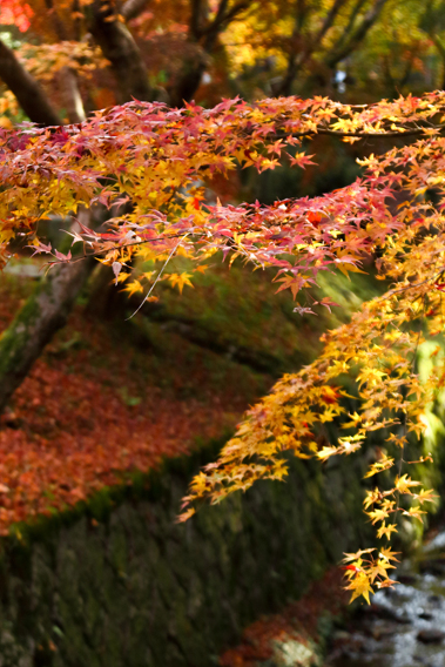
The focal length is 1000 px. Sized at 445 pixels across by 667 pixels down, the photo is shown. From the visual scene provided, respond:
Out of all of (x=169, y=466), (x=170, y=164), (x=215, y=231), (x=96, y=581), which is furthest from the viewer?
(x=169, y=466)

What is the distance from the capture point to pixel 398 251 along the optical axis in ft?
15.0

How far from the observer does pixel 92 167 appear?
146 inches

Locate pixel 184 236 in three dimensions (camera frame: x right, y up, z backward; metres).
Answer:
(-0.13, 0.33, -3.41)

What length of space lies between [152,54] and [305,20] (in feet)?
14.7

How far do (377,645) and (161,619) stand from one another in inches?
146

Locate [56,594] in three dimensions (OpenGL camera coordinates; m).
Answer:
(-1.35, -2.13, -8.04)

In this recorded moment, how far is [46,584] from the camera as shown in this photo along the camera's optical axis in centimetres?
795

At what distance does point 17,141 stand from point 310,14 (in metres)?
13.8

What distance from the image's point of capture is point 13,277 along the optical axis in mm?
13160

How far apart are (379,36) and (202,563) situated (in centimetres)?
1388

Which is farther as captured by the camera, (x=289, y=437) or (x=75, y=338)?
(x=75, y=338)

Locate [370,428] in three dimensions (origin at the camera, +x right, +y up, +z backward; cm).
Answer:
(58, -37, -396)

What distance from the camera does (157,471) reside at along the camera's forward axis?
1011cm

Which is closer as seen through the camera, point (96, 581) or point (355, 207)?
point (355, 207)

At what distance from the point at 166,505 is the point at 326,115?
20.3 ft

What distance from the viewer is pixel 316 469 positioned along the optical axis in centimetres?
1383

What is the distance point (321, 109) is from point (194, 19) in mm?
8836

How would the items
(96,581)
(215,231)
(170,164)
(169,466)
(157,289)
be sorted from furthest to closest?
(157,289), (169,466), (96,581), (170,164), (215,231)

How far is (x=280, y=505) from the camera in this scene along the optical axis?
495 inches

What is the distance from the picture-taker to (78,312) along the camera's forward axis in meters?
13.0

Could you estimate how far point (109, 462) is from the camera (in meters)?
9.74
